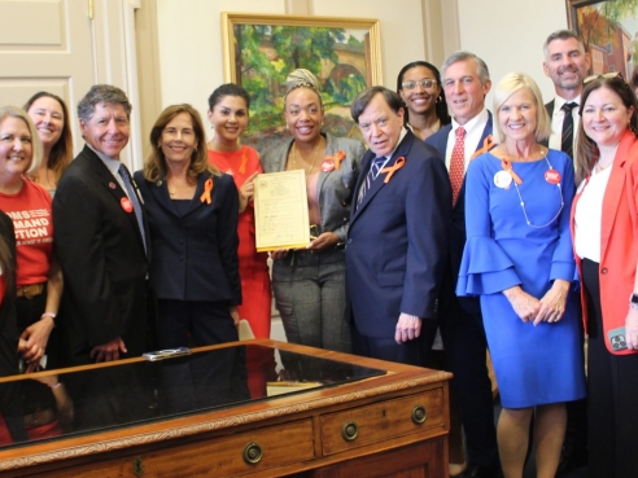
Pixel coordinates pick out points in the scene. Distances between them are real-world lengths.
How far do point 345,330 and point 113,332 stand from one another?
0.98m

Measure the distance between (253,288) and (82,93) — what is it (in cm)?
223

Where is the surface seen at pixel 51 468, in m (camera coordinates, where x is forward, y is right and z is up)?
(1.76, -0.56, -0.48)

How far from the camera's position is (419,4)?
6.37 m

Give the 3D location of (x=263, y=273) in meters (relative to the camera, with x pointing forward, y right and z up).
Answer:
(3.73, -0.24, -0.15)

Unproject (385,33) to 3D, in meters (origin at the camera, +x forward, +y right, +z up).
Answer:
(6.24, 0.49, 1.51)

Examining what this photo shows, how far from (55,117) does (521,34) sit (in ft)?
11.4

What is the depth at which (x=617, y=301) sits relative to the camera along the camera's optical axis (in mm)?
3000

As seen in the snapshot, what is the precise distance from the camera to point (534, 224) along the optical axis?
3.14 meters

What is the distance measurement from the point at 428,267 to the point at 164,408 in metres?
1.43

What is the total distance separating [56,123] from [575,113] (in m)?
2.38

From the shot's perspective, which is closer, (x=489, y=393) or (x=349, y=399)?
(x=349, y=399)

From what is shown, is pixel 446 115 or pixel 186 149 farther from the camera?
pixel 446 115

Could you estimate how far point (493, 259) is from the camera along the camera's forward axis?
10.3 feet

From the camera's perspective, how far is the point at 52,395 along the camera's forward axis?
221cm

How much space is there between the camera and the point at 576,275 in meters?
3.13

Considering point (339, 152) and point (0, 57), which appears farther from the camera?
point (0, 57)

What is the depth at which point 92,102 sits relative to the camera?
126 inches

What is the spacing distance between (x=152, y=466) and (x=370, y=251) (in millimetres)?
1616

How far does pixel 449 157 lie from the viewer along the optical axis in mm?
3686

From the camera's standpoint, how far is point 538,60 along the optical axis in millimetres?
5667

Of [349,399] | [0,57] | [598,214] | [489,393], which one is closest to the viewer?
[349,399]

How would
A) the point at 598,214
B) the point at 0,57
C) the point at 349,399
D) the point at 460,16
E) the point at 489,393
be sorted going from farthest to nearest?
1. the point at 460,16
2. the point at 0,57
3. the point at 489,393
4. the point at 598,214
5. the point at 349,399
